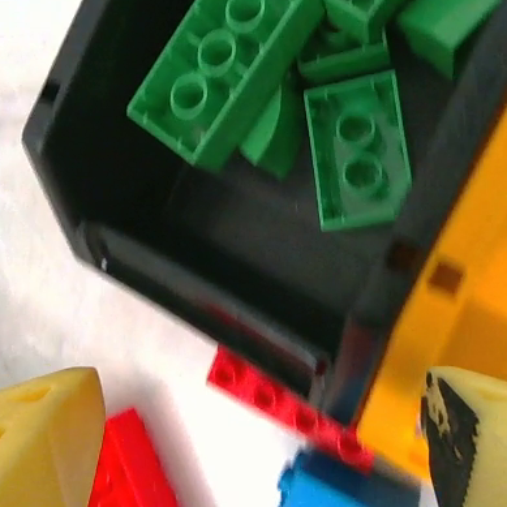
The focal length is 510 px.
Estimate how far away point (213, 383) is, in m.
0.187
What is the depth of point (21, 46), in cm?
26.6
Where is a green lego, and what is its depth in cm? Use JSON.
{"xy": [202, 95], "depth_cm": 16.8}
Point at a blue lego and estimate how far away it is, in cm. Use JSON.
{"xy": [318, 482], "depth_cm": 15.9}
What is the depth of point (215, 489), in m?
0.201
